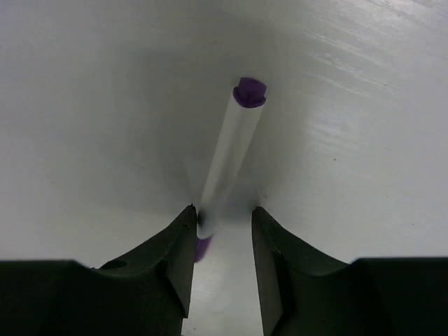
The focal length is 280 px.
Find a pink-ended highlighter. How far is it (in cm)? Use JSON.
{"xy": [246, 103], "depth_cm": 10.7}
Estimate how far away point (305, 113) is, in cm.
11.1
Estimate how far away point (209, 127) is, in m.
0.120
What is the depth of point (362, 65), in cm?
9.6
